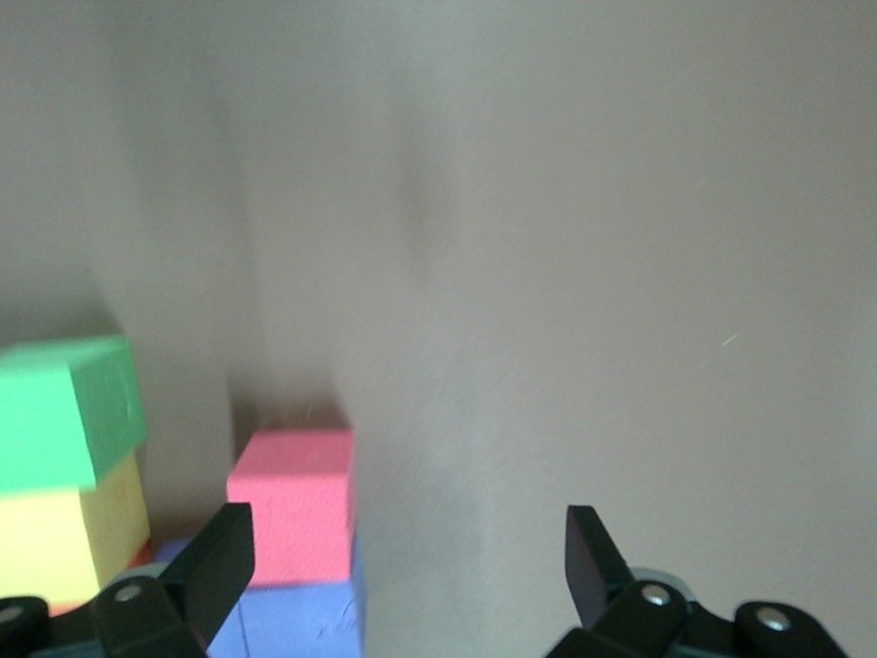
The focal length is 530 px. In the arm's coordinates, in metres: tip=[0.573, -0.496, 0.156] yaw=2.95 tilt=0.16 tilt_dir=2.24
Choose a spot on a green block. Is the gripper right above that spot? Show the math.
Green block: at (69, 407)
Spot straight below the gripper: (392, 387)
Offset right in the image ≈ -0.150 m
Offset up in the image ≈ 0.017 m (as if seen from straight overhead; perspective puts the point's pixel below the landing spot)
Image right, in the arm's axes = (cos(yaw), sin(yaw)) = (cos(2.95), sin(2.95)) = (-0.982, 0.190)
Image up, in the arm's axes = (-sin(yaw), cos(yaw)) = (-0.190, -0.982)
Move = offset right * image right + offset up * image up = -0.150 * (-0.982, 0.190) + 0.017 * (-0.190, -0.982) = (0.144, -0.045) m
Goal = tip + move = (0.573, -0.496) + (0.144, -0.045) = (0.717, -0.541) m
Length of the move = sqrt(0.144^2 + (-0.045)^2) = 0.151 m
Lined up (within 0.02 m)? 0.151 >= 0.02, so no
